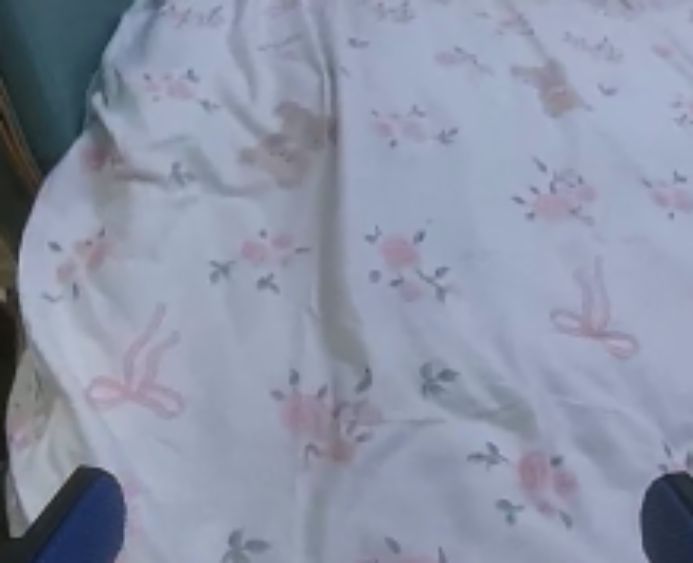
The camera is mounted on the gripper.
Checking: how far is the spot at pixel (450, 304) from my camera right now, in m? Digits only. 0.306
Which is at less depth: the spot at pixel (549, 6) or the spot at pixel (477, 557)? spot at pixel (477, 557)
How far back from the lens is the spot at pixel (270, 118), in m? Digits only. 0.381
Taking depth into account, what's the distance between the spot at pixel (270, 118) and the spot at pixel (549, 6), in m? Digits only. 0.304
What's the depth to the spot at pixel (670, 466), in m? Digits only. 0.253
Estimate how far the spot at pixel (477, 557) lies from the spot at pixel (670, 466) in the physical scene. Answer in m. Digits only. 0.106
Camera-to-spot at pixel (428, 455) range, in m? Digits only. 0.259
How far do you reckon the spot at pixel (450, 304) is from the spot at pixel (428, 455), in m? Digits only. 0.081
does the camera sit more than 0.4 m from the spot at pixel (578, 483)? no
